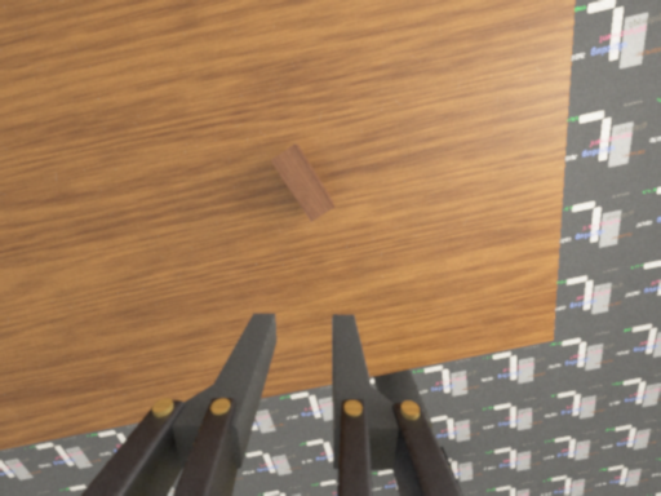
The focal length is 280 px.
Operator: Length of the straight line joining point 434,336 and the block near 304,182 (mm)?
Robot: ~344 mm
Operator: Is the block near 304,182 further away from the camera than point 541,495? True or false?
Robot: false
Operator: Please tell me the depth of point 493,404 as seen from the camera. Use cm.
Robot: ~156.5 cm
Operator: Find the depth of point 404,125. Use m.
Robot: ~0.372 m
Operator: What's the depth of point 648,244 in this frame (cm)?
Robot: ~127.8 cm
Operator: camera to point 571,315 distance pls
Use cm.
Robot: ~138.9 cm
